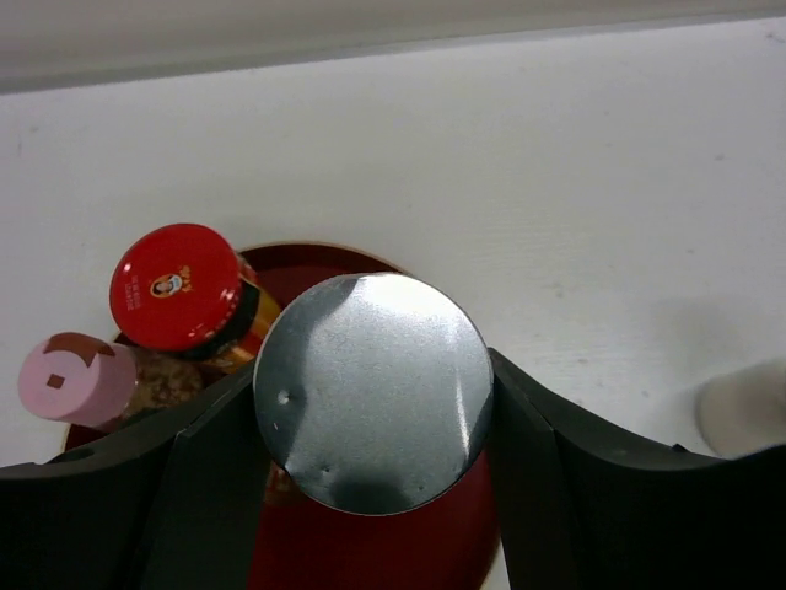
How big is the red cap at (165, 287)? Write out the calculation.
Real size ≈ 6.5 cm
Endpoints: (111, 287), (240, 287)
Size in pixels = 240 - 111 = 129 px
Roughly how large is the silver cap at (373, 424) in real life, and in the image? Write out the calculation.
Real size ≈ 5.5 cm
Endpoints: (373, 274), (373, 514)
Size in pixels = 514 - 274 = 240 px
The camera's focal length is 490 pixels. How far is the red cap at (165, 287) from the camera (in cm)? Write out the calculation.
Depth = focal length * real size / size in pixels = 490 * 6.5 / 129 = 24.7 cm
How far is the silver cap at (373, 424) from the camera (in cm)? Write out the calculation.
Depth = focal length * real size / size in pixels = 490 * 5.5 / 240 = 11.2 cm
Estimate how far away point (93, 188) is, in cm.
42.5
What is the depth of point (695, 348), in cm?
34.0
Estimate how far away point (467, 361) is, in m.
0.114
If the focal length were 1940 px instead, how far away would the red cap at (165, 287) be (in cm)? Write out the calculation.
Depth = focal length * real size / size in pixels = 1940 * 6.5 / 129 = 97.8 cm
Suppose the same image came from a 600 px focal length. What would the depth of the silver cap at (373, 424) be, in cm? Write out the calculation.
Depth = focal length * real size / size in pixels = 600 * 5.5 / 240 = 13.8 cm
